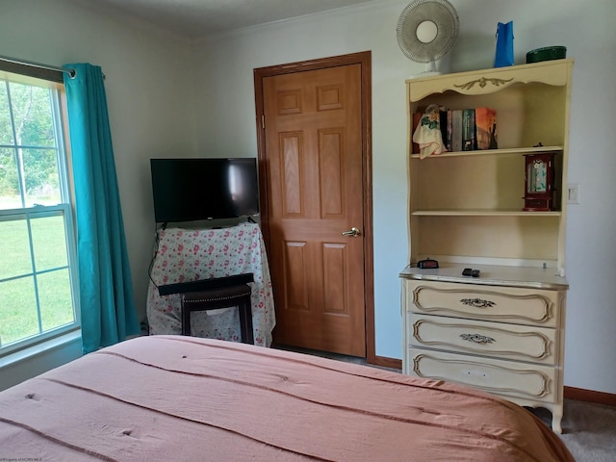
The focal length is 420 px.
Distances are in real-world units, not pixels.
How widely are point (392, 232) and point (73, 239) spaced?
6.54ft

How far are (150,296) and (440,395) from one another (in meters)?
2.10

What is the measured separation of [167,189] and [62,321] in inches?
40.2

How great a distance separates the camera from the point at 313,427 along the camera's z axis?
1107mm

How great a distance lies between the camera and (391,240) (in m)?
2.84

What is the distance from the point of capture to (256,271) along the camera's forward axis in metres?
2.98

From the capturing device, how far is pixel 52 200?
2.44 m

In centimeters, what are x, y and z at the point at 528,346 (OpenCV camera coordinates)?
(111, 58, 213)

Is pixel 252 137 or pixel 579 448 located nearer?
pixel 579 448

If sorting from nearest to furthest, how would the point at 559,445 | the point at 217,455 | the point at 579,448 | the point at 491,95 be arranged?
the point at 217,455
the point at 559,445
the point at 579,448
the point at 491,95

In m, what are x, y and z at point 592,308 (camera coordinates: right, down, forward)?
(1.60, 0.44, 2.38)

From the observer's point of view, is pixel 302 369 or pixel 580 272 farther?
pixel 580 272

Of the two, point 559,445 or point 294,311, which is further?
point 294,311

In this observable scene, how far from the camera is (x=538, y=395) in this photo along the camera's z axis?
84.5 inches

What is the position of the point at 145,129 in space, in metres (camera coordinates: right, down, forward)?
(-1.13, -0.71, 2.95)

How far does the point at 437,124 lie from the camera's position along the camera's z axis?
2346 mm

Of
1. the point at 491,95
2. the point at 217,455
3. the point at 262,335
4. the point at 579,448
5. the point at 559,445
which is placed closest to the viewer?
the point at 217,455

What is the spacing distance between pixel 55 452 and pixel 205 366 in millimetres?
522

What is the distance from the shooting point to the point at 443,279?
2277 millimetres

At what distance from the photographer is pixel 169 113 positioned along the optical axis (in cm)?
316

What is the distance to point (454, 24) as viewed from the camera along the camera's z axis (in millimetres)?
2312

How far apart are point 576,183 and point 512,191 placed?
321mm

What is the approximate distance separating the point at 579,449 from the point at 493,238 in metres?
1.14
